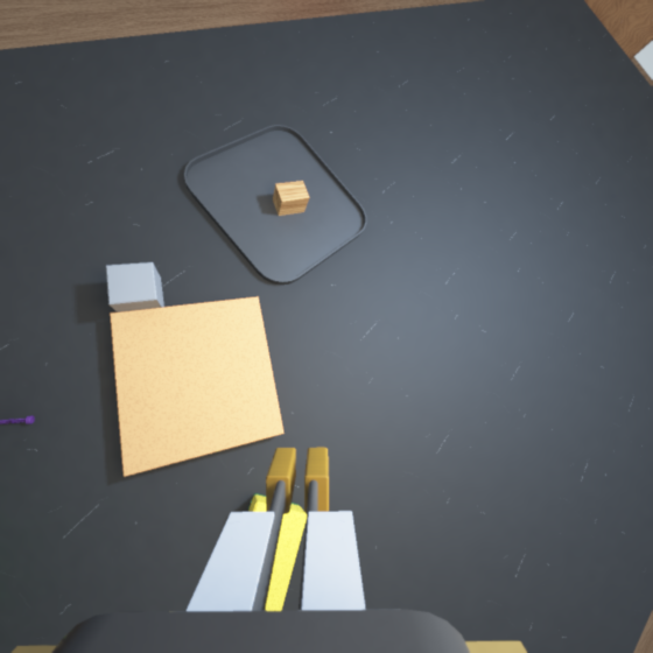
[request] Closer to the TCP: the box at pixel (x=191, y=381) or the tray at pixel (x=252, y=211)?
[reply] The box — that one's closer.
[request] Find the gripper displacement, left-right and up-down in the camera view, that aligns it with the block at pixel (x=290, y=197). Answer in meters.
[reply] 0.035 m left and 0.224 m up, then it's aligned.
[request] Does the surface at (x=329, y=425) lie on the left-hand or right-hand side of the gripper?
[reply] The surface at (x=329, y=425)? right.
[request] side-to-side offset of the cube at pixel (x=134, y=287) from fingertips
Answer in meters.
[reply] 0.191 m left, roughly.
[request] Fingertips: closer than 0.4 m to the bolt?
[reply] Yes
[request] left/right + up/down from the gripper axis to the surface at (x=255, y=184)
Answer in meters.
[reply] 0.090 m left and 0.253 m up, roughly.
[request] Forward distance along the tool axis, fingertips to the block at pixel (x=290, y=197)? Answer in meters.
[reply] 0.296 m along the approach axis.
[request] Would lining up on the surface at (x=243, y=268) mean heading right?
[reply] No
